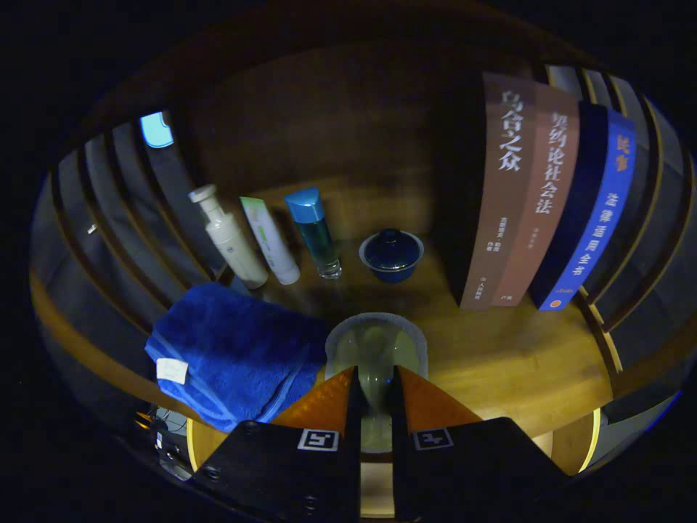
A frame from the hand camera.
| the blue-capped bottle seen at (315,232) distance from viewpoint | 0.264 m |
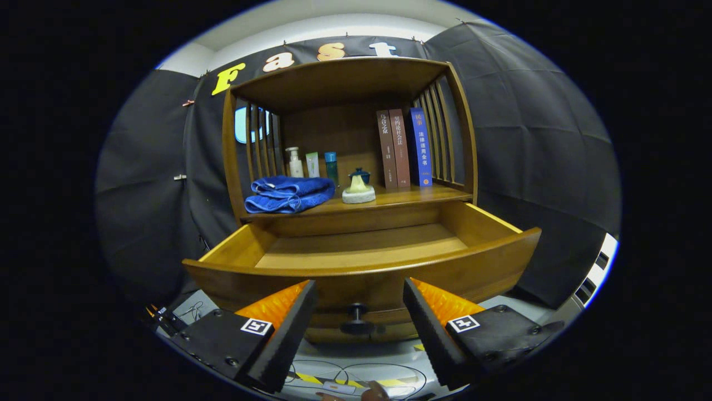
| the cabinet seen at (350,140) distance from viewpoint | 0.634 m |
